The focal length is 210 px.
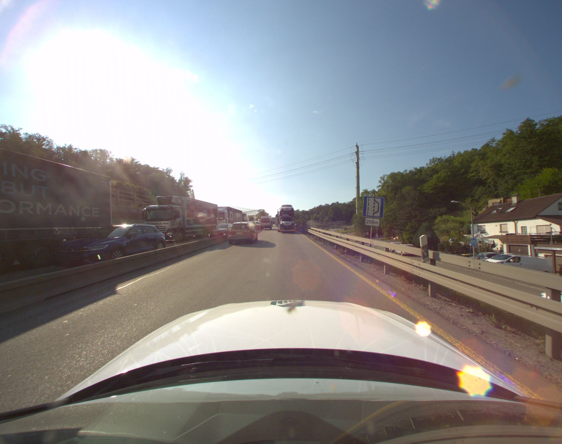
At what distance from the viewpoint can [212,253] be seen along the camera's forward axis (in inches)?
407

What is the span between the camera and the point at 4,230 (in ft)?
22.0

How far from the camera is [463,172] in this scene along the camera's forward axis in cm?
7123

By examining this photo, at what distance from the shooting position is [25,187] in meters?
7.24

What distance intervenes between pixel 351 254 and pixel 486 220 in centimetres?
3627

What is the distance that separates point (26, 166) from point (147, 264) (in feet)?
17.6

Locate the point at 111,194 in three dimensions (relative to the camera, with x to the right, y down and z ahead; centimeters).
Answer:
(-896, -136, 1090)

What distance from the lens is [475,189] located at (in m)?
64.9

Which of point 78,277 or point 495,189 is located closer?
point 78,277

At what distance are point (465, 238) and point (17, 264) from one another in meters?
56.0

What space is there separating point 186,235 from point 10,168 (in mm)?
11802

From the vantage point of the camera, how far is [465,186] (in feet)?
229

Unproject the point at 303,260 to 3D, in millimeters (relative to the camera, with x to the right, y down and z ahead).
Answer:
(728, 1566, 8445)

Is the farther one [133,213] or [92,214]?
[133,213]

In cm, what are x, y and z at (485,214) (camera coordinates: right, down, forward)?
(3319, -96, 3482)

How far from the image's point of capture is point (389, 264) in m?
5.89

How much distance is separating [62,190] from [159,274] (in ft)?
20.6

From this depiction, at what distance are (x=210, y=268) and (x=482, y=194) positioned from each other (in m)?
82.2

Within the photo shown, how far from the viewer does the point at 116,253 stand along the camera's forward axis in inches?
294

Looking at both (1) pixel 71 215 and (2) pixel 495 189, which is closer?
(1) pixel 71 215

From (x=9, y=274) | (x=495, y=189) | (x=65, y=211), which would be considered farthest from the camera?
(x=495, y=189)

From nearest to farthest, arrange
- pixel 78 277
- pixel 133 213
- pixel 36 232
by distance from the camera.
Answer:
pixel 78 277
pixel 36 232
pixel 133 213

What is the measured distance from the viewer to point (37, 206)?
24.9 ft
